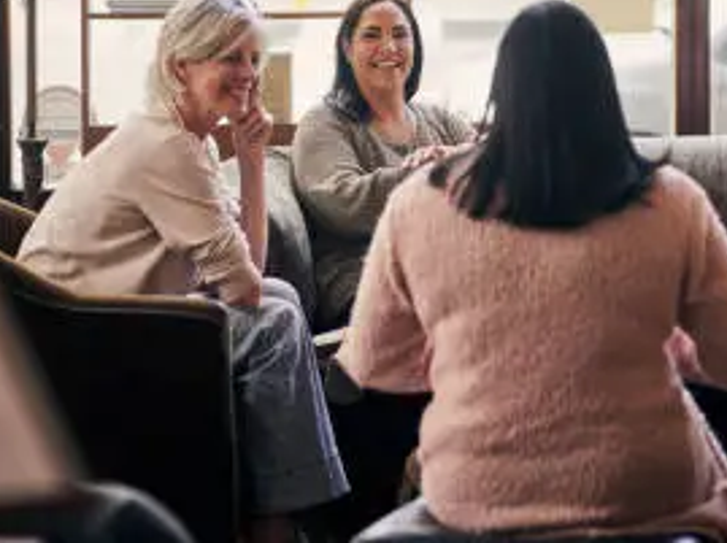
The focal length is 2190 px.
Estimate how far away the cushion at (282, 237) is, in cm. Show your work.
Opposite edges: (273, 147), (315, 327)
Physical size ≈ 41.4 cm
Apparent size = √((315 - 273)² + (327 - 147)²) = 185 px
Distance = focal length · physical size / apparent size = 2190 · 41.4 / 185 = 490.1 cm
